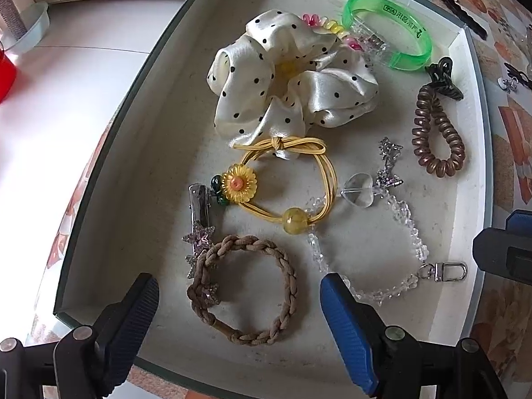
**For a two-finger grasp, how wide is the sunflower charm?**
1.7 centimetres

